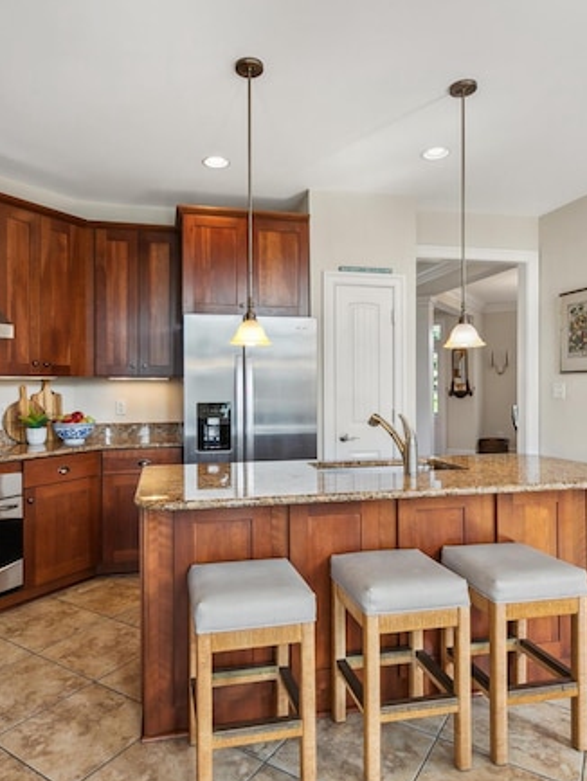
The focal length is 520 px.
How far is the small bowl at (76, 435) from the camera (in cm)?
356.4
